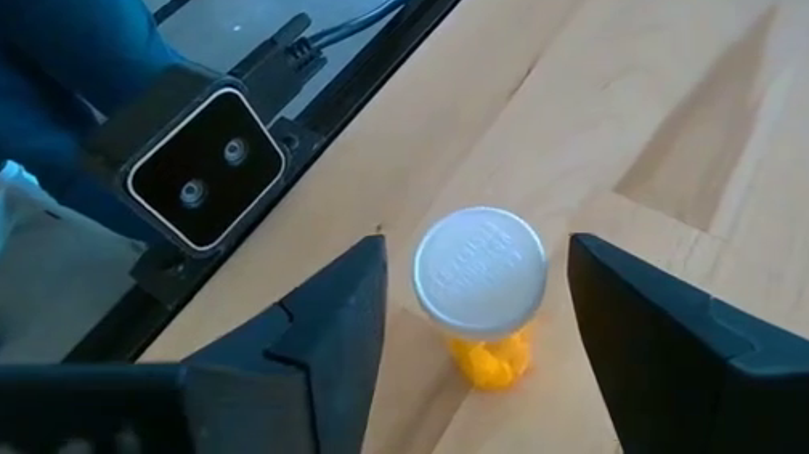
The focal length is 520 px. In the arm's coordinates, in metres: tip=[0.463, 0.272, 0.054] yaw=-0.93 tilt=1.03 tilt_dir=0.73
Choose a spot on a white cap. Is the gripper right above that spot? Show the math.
White cap: at (479, 260)
Going straight down, the gripper lands at: (488, 253)
Error right in the image ≈ -0.002 m
Error up in the image ≈ -0.005 m
Image right, in the arm's axes = (cos(yaw), sin(yaw)) = (cos(-0.93), sin(-0.93)) = (0.598, -0.802)
Image up, in the arm's axes = (-sin(yaw), cos(yaw)) = (0.802, 0.598)
Move = error right × image right + error up × image up = -0.002 × (0.598, -0.802) + (-0.005) × (0.802, 0.598) = (-0.005, -0.001) m
New position = tip + move = (0.463, 0.272) + (-0.005, -0.001) = (0.458, 0.271) m
Length of the move = √((-0.005)² + (-0.001)²) = 0.005 m
Lined up (within 0.02 m)? 0.005 < 0.02, so yes
